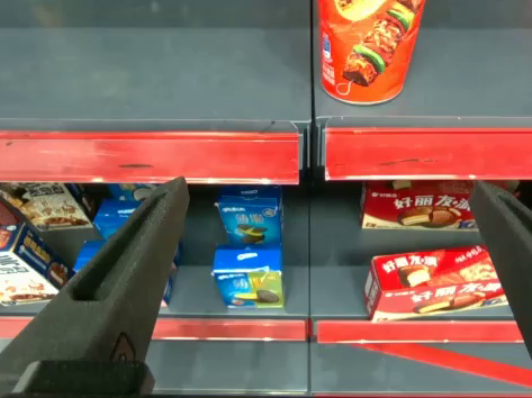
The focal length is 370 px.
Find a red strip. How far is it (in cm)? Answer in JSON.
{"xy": [335, 331], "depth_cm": 58.8}
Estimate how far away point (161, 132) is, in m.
0.292
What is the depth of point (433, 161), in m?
0.333
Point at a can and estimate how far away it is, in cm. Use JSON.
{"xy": [368, 27], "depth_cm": 27.3}
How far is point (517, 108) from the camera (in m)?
0.327
